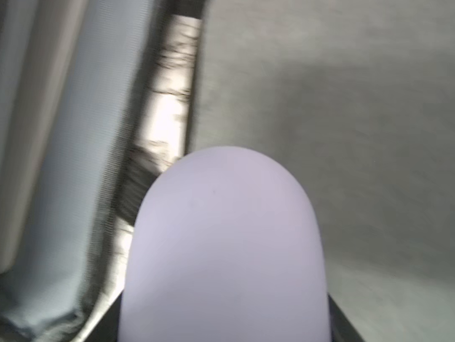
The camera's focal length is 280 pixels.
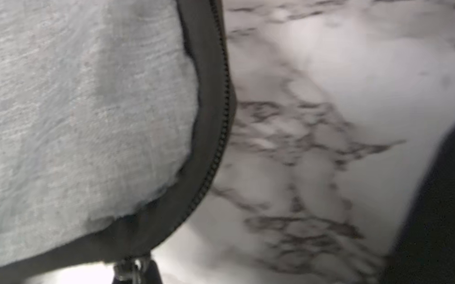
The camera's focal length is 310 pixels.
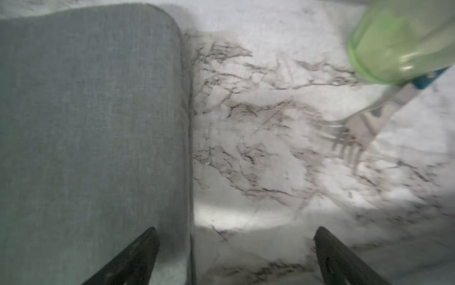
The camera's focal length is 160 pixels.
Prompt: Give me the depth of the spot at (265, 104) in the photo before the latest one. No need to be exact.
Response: About 5 in

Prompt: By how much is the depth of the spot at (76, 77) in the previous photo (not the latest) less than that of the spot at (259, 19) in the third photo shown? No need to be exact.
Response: 2 in

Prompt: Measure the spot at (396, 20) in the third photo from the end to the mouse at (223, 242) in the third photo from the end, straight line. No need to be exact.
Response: About 6 in

